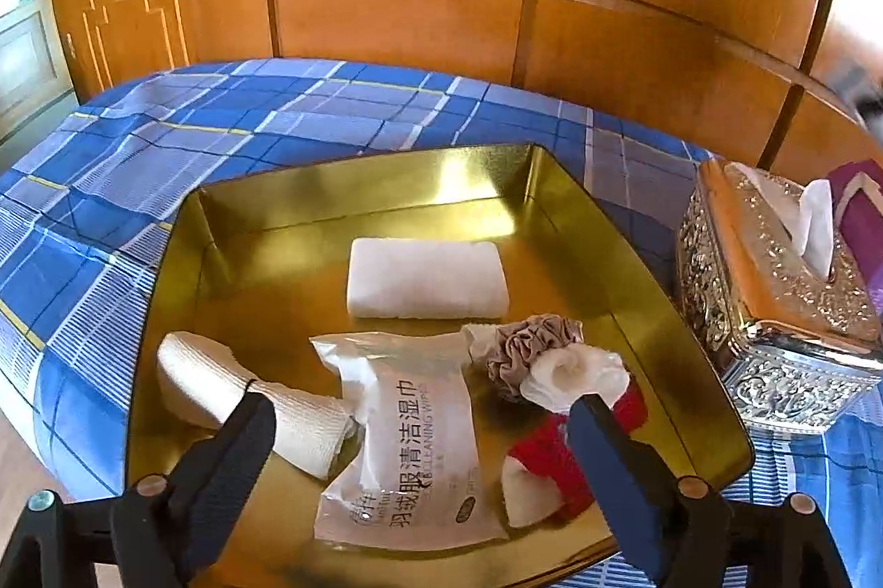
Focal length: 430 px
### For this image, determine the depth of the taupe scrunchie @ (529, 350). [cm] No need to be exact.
Depth: 20 cm.

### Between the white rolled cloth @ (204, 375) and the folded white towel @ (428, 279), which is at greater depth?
The folded white towel is deeper.

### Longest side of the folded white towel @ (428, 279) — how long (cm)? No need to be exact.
It comes to about 10 cm.

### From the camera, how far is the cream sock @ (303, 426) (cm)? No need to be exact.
Depth: 17 cm.

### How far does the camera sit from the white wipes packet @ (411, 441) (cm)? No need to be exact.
Its depth is about 17 cm.

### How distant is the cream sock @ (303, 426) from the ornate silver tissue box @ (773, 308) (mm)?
About 221 mm.

